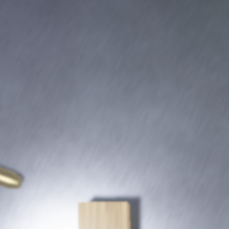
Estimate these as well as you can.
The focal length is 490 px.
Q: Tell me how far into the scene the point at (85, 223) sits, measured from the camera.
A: 34.8 centimeters
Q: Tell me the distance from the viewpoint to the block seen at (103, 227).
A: 34.6 centimeters
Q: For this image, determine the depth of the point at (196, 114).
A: 39.6 centimeters
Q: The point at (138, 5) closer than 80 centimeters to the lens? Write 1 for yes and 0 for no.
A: 1
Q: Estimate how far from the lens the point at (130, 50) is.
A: 41.3 centimeters
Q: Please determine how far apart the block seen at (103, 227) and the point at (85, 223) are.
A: 1.3 centimeters
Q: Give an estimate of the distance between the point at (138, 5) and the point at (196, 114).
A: 10.5 centimeters
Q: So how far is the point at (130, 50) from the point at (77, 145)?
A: 9.0 centimeters
